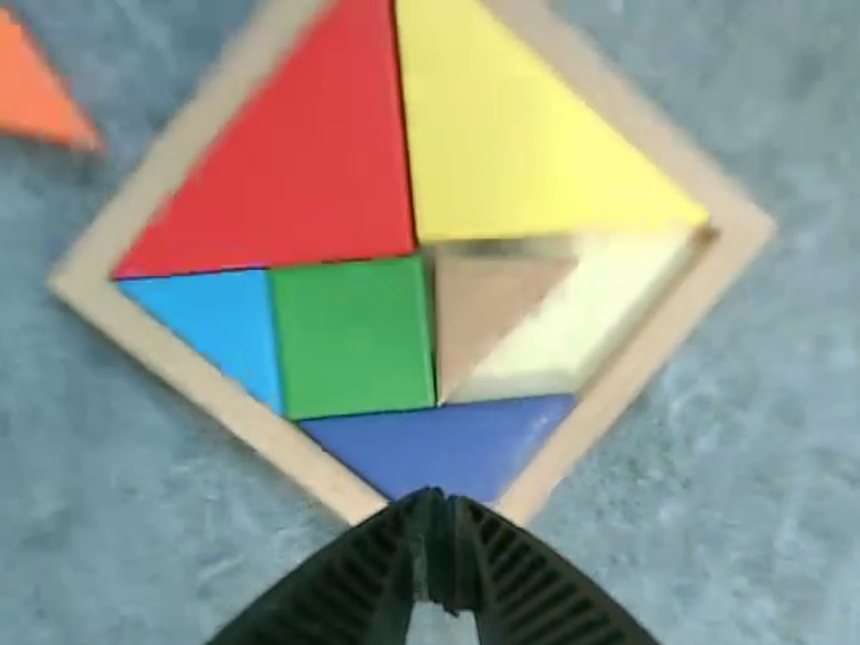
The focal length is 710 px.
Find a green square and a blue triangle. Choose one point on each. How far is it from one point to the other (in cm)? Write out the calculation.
Green square: at (352, 320), depth ≈ 16.1 cm
Blue triangle: at (218, 313), depth ≈ 16.0 cm
Difference in the image plane ≈ 3.0 cm
Depth difference = 16.1 − 16.0 = 0.1 cm
Total distance = √(difference in the image plane² + depth difference²) = √(3.0² + 0.1²) = 3.0 cm
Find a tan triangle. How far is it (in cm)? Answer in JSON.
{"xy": [484, 294], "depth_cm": 16.4}
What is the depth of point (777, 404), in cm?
18.1
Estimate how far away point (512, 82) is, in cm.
15.9
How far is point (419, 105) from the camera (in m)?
0.16
